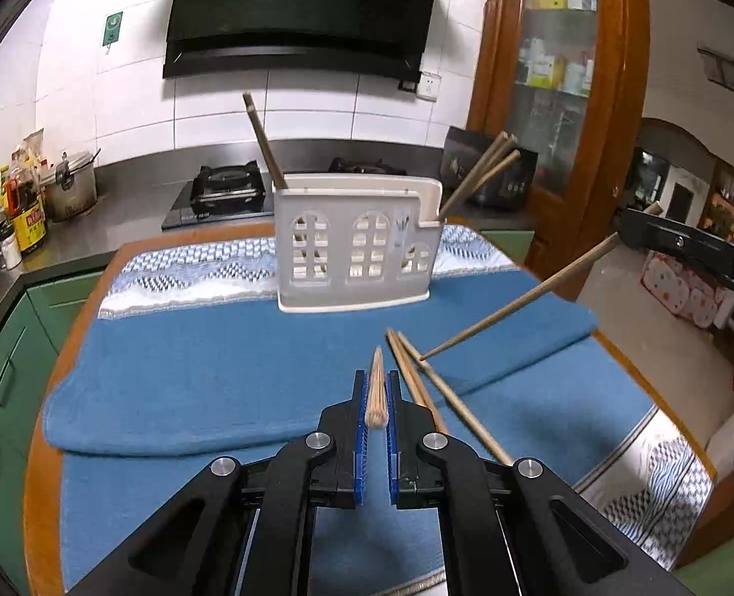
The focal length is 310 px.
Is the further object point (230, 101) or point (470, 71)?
point (470, 71)

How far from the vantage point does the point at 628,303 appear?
87.71 inches

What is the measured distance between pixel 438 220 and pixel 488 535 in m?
0.32

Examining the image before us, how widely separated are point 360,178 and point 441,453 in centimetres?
32.2

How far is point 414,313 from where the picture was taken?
370 mm

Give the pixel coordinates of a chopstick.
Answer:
(377,396)

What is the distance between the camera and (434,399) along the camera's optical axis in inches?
10.50

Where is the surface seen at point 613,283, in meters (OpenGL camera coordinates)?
(2.647, 0.173, -2.530)

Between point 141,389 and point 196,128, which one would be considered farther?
point 196,128

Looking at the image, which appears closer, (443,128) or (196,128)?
(196,128)

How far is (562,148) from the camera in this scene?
82.8 centimetres

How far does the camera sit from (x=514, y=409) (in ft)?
0.88

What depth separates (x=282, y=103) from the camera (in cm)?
88.6

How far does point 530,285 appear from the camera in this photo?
455 millimetres

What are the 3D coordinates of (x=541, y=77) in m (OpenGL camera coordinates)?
(0.649, 0.842, -0.797)

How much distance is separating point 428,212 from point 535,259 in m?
0.82

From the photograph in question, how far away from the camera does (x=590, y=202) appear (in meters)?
0.76

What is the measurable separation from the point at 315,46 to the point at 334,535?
116.9cm
